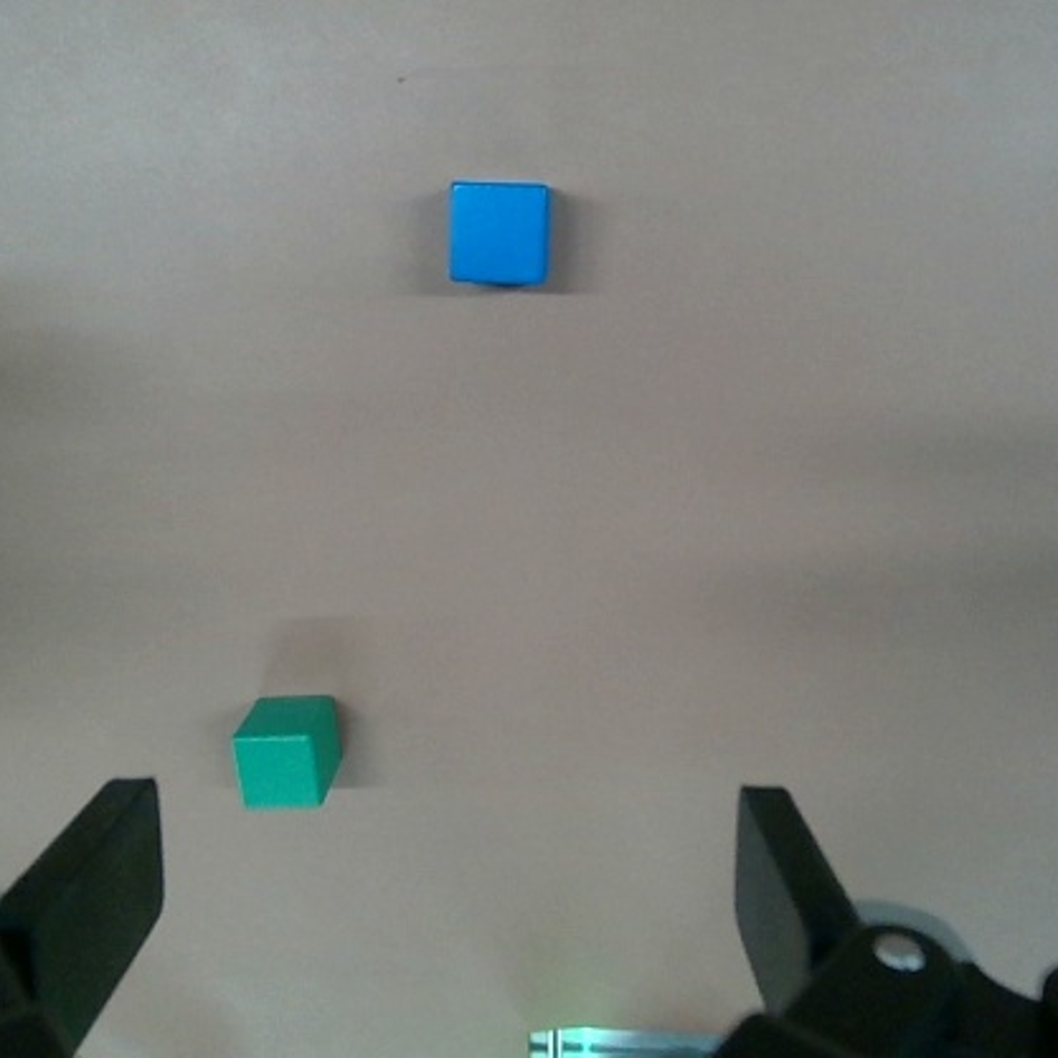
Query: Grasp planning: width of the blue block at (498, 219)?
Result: 2.0 inches.
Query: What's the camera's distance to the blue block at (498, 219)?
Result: 19.5 inches.
